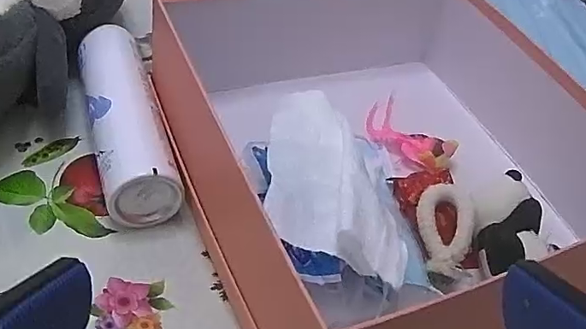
(1) For someone standing across from the camera and looking straight back at it, is the white roll at (140, 184) to the left or right of the small panda plush at (506, 211)?
Solution: right
(2) Suppose the picture is shown in a mirror. Does the white roll at (140, 184) then appear on the right?
Solution: yes
